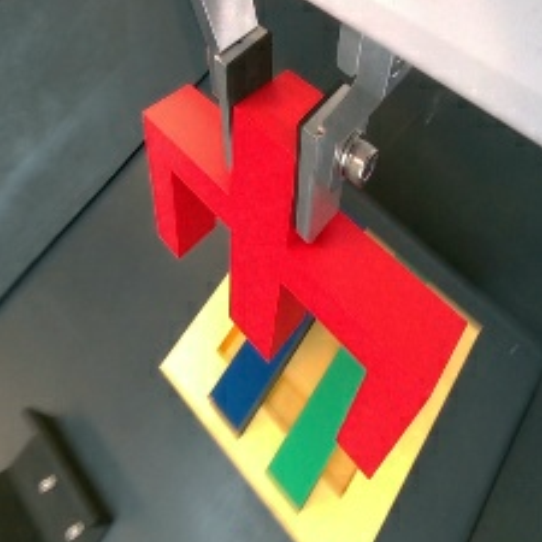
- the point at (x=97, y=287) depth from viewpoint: 47 cm.
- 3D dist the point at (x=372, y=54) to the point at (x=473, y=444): 40 cm.
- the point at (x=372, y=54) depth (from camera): 10 cm.
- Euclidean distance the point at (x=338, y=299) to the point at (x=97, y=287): 42 cm.
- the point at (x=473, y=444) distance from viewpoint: 40 cm.
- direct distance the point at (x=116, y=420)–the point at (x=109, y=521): 8 cm.
